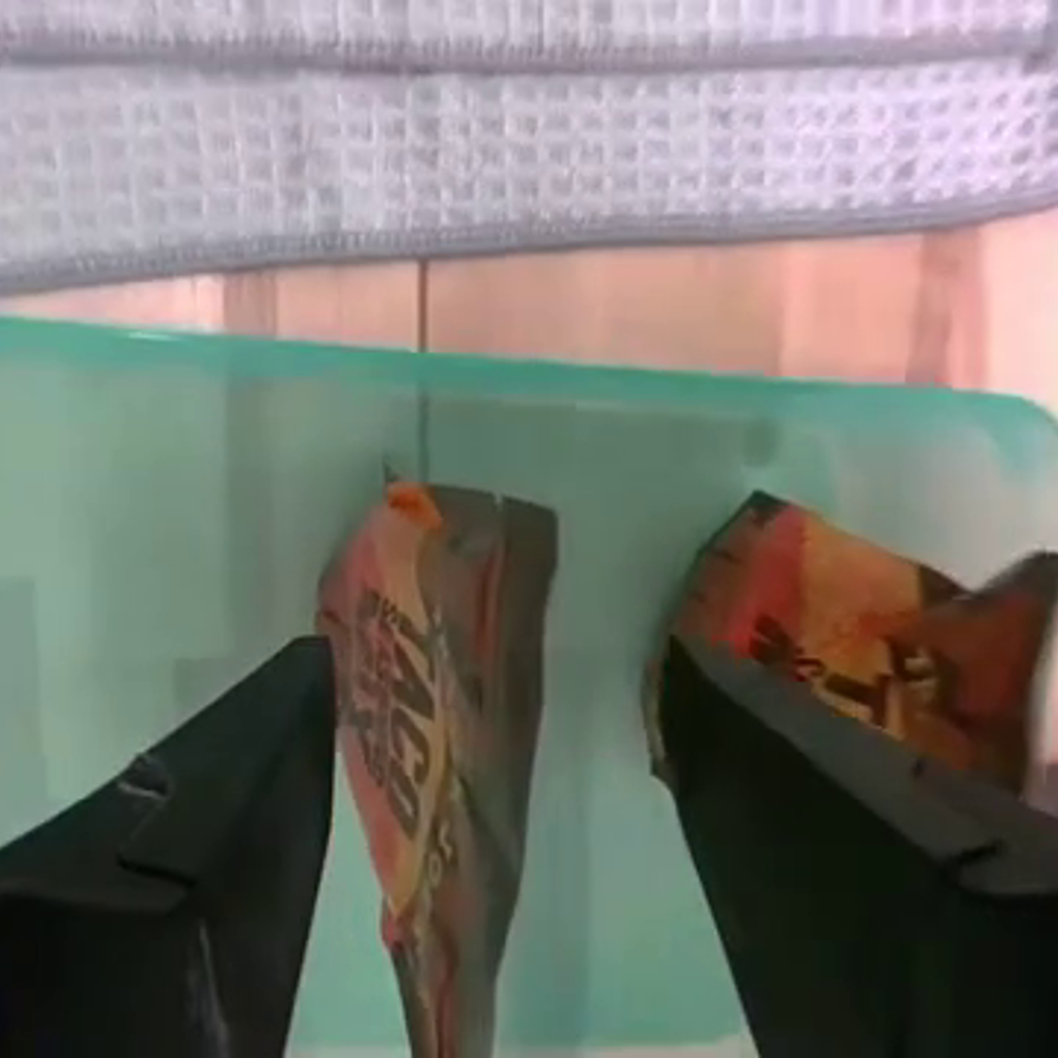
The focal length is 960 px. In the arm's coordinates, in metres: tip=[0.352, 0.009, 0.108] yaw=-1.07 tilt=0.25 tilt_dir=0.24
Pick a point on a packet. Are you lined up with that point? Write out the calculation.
Packet: at (439, 642)
Going straight down, the gripper lands at: (518, 674)
Error right in the picture ≈ -0.008 m
Error up in the picture ≈ -0.002 m
Picture right, in the arm's axes = (cos(yaw), sin(yaw)) = (cos(-1.07), sin(-1.07)) = (0.480, -0.877)
Picture up, in the arm's axes = (-sin(yaw), cos(yaw)) = (0.877, 0.480)
Move = error right × picture right + error up × picture up = -0.008 × (0.480, -0.877) + (-0.002) × (0.877, 0.480) = (-0.006, 0.006) m
Target = tip + move = (0.352, 0.009) + (-0.006, 0.006) = (0.346, 0.015) m
Distance to move = √((-0.006)² + 0.006²) = 0.008 m
Lined up (within 0.02 m)? 0.008 < 0.02, so yes
